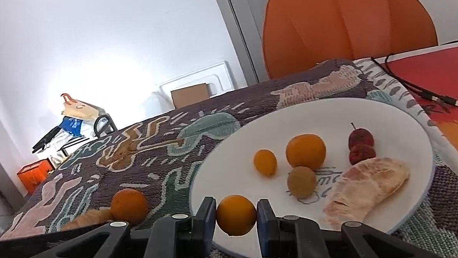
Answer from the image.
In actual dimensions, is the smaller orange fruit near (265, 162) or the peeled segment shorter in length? smaller orange fruit
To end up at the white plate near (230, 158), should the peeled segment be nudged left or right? left
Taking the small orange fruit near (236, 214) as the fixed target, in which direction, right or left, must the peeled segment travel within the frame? left
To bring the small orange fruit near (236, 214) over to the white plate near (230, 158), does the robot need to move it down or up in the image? up
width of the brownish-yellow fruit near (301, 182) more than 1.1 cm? Yes
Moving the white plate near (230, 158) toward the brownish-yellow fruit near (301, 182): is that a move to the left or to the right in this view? right
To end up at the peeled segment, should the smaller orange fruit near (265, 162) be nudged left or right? right
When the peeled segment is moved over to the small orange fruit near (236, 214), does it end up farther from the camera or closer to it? closer
